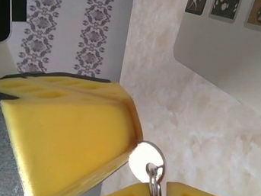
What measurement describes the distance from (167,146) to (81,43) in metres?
0.438

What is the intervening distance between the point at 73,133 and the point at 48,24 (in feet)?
2.366

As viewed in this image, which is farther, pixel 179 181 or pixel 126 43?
pixel 126 43

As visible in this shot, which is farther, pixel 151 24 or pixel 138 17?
pixel 138 17

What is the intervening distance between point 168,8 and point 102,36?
302 mm

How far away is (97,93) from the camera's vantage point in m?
0.107

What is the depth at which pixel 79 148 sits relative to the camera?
3.68 inches

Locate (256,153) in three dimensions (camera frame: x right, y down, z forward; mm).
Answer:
(121, 54, 281)

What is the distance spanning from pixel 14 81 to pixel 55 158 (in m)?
0.050

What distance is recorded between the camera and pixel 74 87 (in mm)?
118

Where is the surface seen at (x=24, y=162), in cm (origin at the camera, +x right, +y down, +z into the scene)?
(-3.1, 1.9, 9.3)

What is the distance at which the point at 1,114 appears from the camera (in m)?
0.096

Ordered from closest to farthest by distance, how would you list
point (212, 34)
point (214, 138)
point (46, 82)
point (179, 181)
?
point (46, 82) → point (212, 34) → point (214, 138) → point (179, 181)

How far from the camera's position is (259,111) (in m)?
0.175

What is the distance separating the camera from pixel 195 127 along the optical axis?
1.281 ft

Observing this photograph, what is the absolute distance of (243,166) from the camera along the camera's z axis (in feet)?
0.970

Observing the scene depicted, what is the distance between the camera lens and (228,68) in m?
0.209
